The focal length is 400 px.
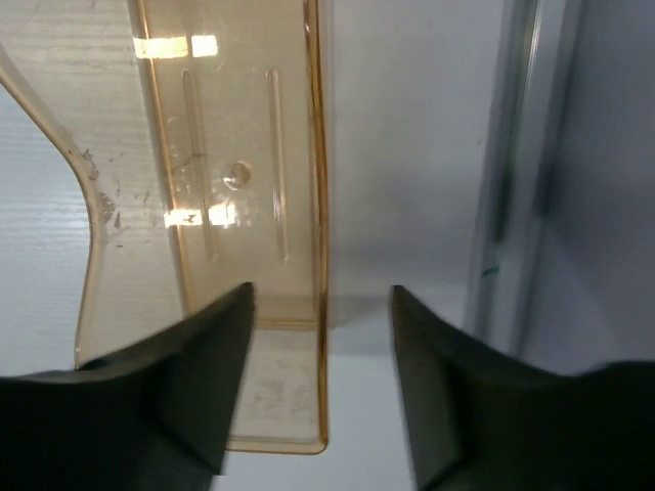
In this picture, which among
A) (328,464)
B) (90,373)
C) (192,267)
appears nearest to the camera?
(90,373)

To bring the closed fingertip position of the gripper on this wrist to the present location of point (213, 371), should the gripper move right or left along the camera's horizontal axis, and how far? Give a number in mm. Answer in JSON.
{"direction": "left", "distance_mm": 25}

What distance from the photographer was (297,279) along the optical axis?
18.4 centimetres

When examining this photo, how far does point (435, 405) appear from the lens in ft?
0.26

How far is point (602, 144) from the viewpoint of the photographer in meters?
0.14

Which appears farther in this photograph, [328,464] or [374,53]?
[328,464]

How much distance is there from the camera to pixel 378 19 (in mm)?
142

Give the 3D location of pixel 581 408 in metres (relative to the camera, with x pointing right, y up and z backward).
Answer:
(0.024, -0.016, -0.038)

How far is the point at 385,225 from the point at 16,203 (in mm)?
165

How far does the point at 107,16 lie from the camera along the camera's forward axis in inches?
5.79

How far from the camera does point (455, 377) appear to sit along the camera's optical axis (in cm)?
6.8

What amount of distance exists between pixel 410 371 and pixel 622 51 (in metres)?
0.12

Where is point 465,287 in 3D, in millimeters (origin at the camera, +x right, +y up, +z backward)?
(58, -20, -181)

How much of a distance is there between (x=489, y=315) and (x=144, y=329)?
169 mm

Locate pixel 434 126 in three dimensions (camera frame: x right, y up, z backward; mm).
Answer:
(38, 45, -155)

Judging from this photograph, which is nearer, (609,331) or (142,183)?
(609,331)

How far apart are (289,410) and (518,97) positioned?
184 millimetres

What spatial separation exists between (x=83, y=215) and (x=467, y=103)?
170mm

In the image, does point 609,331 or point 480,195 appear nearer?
point 609,331

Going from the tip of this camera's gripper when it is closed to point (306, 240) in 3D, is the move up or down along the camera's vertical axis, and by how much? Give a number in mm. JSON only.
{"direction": "up", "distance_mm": 20}

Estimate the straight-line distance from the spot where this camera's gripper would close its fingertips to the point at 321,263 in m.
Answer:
0.03

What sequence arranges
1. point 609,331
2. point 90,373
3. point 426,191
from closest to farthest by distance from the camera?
point 90,373, point 609,331, point 426,191

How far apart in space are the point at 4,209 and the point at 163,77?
3.93 inches

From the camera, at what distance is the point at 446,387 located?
7.1 centimetres

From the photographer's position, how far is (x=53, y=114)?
6.38 inches

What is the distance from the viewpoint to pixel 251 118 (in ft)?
0.52

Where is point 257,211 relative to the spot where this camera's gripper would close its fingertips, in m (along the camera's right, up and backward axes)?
(-0.028, 0.032, -0.023)
